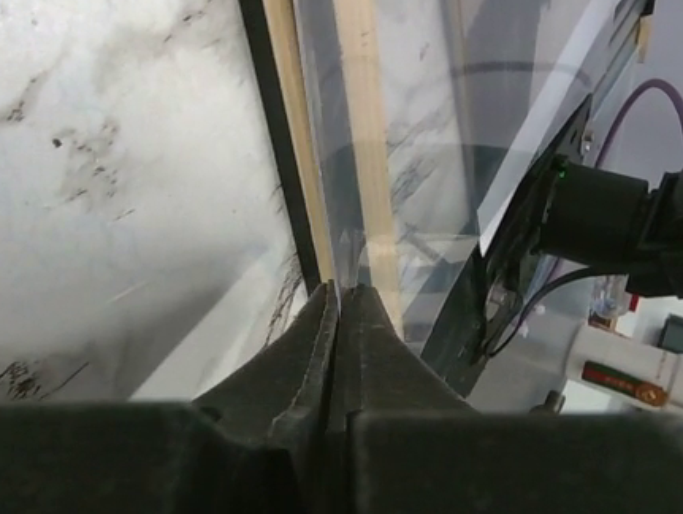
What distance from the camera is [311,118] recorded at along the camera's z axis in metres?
0.145

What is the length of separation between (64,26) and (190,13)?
0.089 ft

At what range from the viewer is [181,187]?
0.131 meters

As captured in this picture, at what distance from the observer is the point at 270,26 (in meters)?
0.131

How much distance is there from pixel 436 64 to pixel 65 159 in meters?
0.146

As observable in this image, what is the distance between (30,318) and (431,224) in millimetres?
178

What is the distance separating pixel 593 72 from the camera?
444 millimetres

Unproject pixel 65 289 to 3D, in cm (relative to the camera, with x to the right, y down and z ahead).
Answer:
(-5.0, 0.6, 11.5)

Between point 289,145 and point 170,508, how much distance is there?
126 mm

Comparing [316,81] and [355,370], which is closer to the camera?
[355,370]

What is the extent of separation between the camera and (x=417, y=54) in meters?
0.202

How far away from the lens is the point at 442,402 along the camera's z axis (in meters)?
0.080

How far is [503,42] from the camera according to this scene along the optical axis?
0.264 metres

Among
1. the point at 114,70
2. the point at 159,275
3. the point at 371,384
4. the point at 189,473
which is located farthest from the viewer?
the point at 159,275

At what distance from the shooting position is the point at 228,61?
13.1 centimetres

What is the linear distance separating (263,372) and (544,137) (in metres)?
0.323

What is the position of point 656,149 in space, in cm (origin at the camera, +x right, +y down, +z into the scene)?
(34.3, -11.6, 64.9)

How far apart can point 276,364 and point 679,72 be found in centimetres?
63.4

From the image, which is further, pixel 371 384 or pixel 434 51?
pixel 434 51

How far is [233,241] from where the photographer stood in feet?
0.499

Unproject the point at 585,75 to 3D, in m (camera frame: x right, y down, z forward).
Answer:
(0.174, -0.129, 0.425)

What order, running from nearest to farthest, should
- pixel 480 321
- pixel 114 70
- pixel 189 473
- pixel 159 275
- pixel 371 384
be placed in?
pixel 189 473, pixel 371 384, pixel 114 70, pixel 159 275, pixel 480 321
